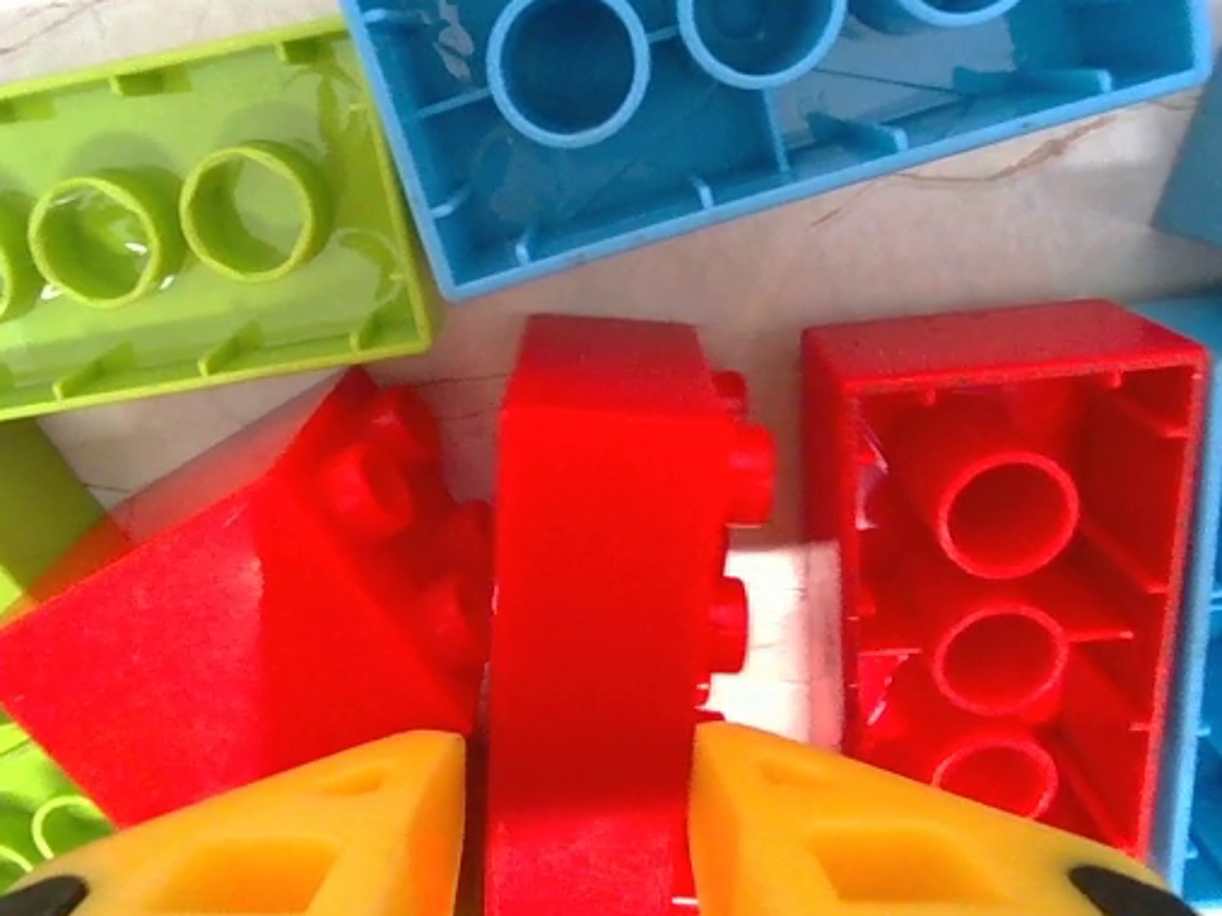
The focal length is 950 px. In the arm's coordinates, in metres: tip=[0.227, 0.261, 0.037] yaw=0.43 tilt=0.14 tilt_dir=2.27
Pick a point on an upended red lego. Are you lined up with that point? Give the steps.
Upended red lego: pixel (603, 533)
Spot straight below the gripper: (570, 772)
Offset right in the image ~ 0.003 m
Offset up in the image ~ 0.027 m
Image right, in the arm's axes = (cos(yaw), sin(yaw)) = (cos(0.43), sin(0.43)) = (0.909, 0.417)
Image up, in the arm's axes = (-sin(yaw), cos(yaw)) = (-0.417, 0.909)
Move = offset right * image right + offset up * image up = 0.003 * (0.909, 0.417) + 0.027 * (-0.417, 0.909) = (-0.009, 0.026) m
Target = tip + move = (0.227, 0.261) + (-0.009, 0.026) = (0.218, 0.287) m
Distance to move = sqrt((-0.009)**2 + 0.026**2) = 0.028 m
Lined up (within 0.02 m)? 0.028 >= 0.02, so no
